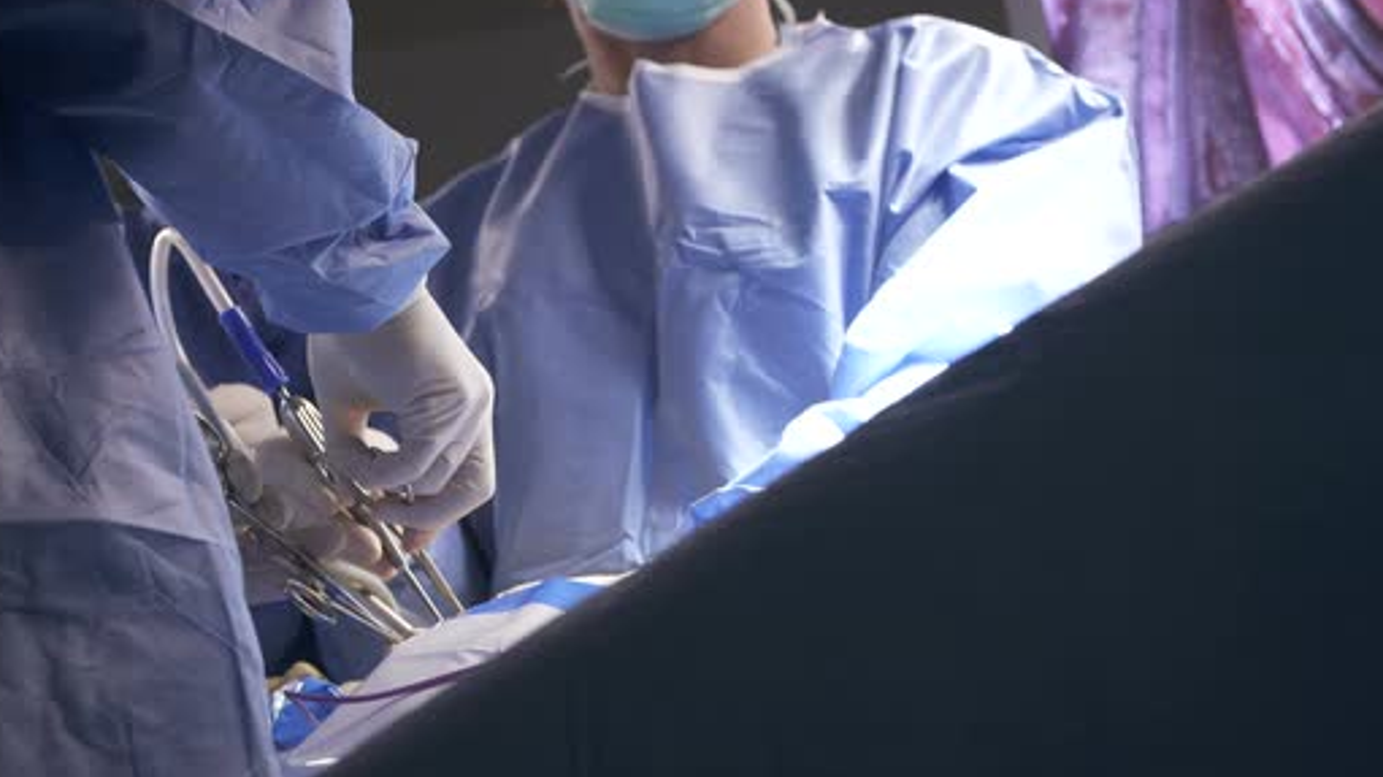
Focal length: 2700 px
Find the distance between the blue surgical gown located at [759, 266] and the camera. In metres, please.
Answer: 1.91
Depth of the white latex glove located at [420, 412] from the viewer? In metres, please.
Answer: 1.50
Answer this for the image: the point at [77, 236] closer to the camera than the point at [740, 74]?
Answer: Yes
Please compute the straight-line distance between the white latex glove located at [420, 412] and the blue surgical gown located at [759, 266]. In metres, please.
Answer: 0.48
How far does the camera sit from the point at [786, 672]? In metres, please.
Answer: 0.89
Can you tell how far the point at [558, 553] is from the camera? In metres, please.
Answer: 1.88
